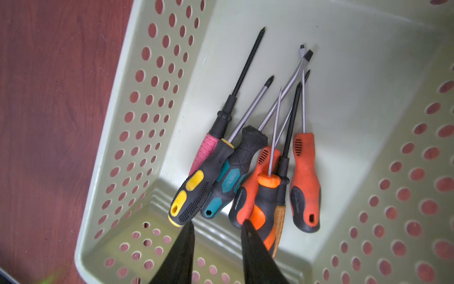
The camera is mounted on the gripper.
Relative to the gripper, the bin located at (137, 157) is on the left.
For the fingertips to be even with the bin located at (137, 157), the arm must advance 6.4 centimeters.
To line the gripper up with the bin located at (137, 157) in its own frame, it must move 0.8 centimeters up.
